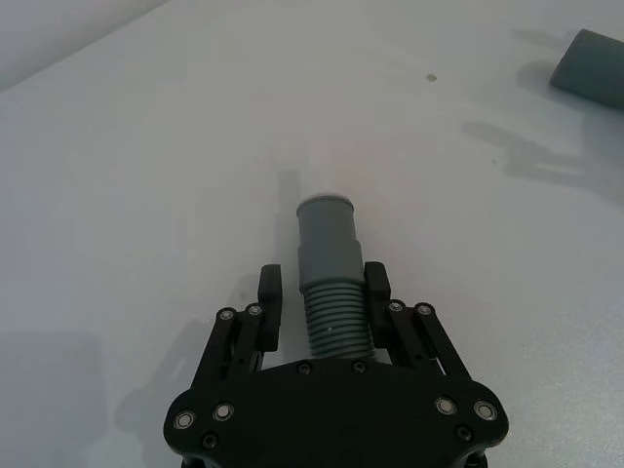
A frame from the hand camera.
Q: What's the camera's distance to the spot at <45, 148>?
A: around 8.8 inches
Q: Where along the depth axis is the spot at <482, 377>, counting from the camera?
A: around 6.0 inches
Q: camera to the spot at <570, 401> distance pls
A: around 5.8 inches
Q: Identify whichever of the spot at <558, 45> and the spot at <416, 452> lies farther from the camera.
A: the spot at <558, 45>
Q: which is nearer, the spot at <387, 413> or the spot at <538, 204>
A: the spot at <387, 413>
